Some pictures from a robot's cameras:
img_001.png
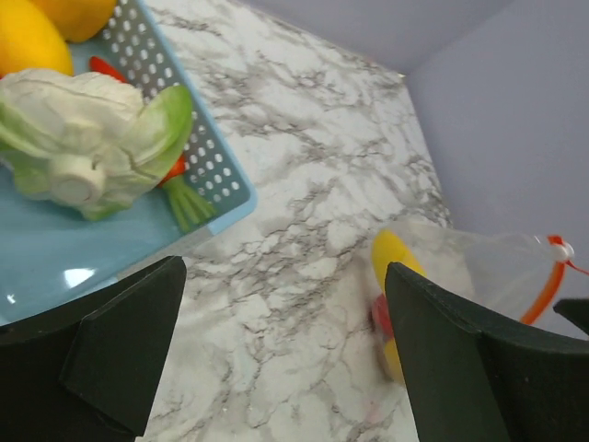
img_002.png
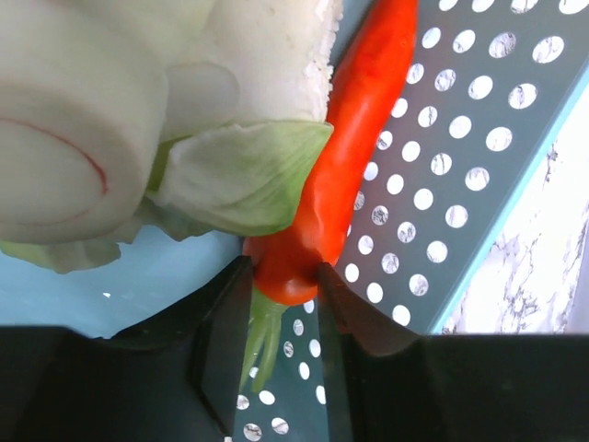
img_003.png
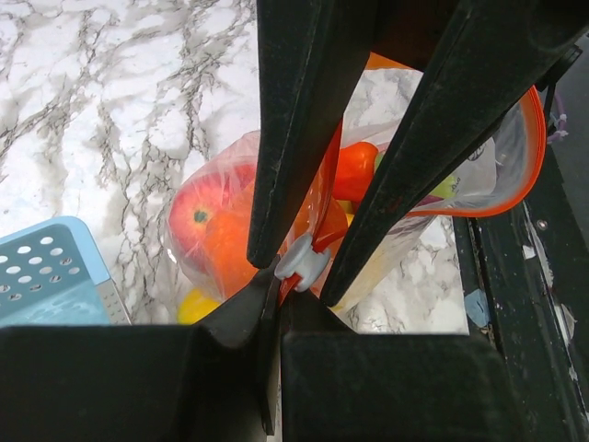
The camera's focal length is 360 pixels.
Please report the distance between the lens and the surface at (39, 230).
0.249 m
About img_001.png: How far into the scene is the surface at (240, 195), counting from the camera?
0.337 m
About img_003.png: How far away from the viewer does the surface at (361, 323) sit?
0.326 m
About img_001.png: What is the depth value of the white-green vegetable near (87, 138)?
0.233 m
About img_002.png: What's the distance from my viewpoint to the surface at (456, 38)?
0.143 m
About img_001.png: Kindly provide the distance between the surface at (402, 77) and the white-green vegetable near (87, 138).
0.803 m
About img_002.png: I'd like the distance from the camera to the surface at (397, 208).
0.153 m
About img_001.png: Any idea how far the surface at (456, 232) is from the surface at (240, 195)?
0.605 m
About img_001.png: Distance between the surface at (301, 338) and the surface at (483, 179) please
0.583 m
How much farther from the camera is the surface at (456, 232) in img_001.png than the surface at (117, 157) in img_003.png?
0.395 m
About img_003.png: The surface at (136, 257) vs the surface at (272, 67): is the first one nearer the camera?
No
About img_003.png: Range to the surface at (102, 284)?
0.233 m
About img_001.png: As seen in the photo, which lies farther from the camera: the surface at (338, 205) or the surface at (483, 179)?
The surface at (483, 179)
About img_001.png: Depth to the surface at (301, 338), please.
0.423 m
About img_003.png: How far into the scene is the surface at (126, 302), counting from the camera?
0.312 m
